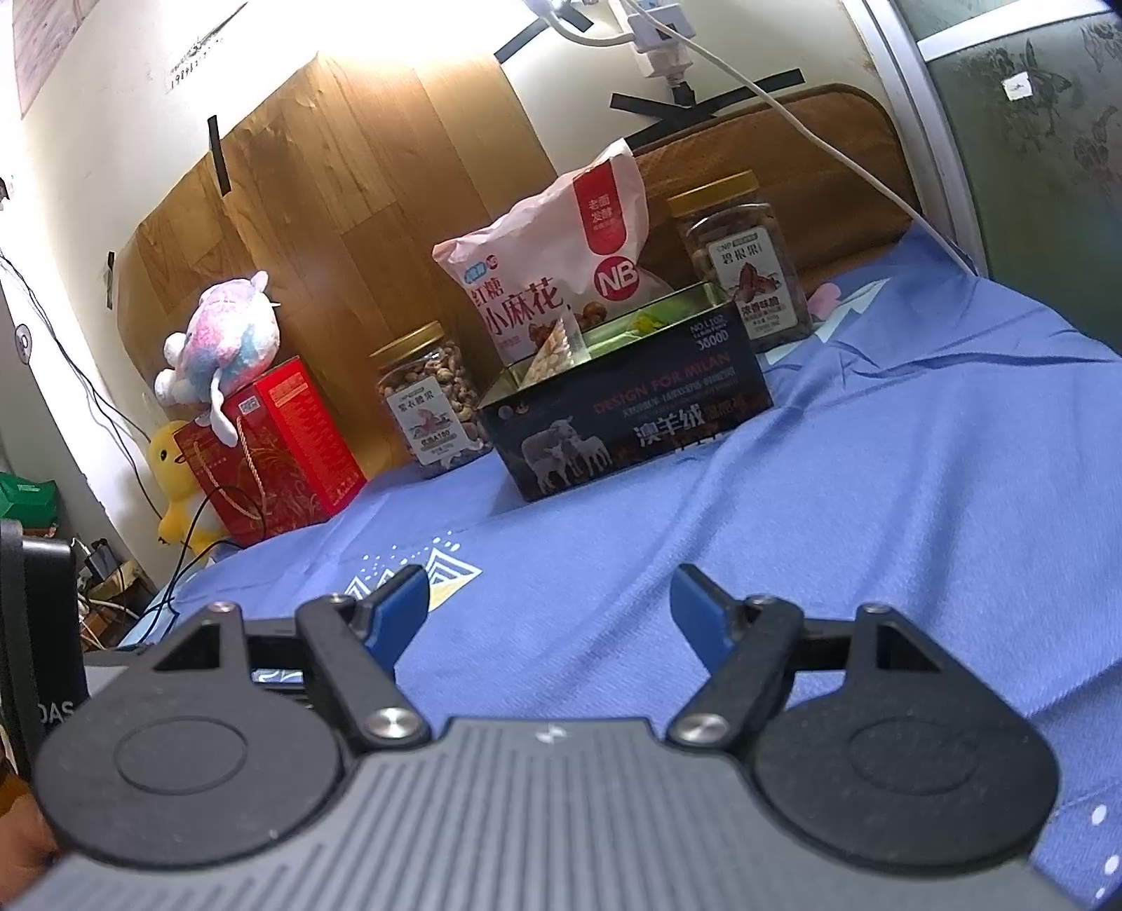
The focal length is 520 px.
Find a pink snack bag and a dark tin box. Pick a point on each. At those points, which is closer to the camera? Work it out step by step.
Pink snack bag: at (562, 267), depth ≈ 47.6 cm
Dark tin box: at (632, 421), depth ≈ 35.8 cm
Depths: 35.8 < 47.6
Answer: dark tin box
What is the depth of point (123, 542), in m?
0.701
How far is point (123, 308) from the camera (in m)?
0.646
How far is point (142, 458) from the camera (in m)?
0.784
